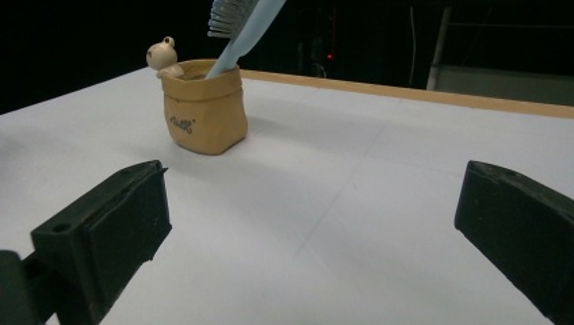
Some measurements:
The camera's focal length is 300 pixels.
Depth of the surface at (482, 215) from the viewer (cm)? No need to be exact. Say it as you would aloud. Answer: Eight centimetres
Tell me whether the surface at (509, 39) is closer to the camera than the surface at (187, 178). True or false? Answer: False
Q: distance between the surface at (482, 215) and the surface at (427, 286) (cm)? No need to be exact. Say it as you would aloud. Answer: Ten centimetres
What's the depth of the surface at (272, 282) in this frame (cm)? No need to be exact. Say it as you would aloud. Answer: Seventeen centimetres
the surface at (175, 152) vs the surface at (569, 95), which is further away Answer: The surface at (569, 95)
distance from the surface at (272, 282) to the surface at (187, 178) (cm)? No need to be exact. Say it as you would aloud. Answer: Fourteen centimetres
distance from camera to the surface at (427, 286) (cm)? No need to be exact. Say it as you would aloud. Answer: Sixteen centimetres
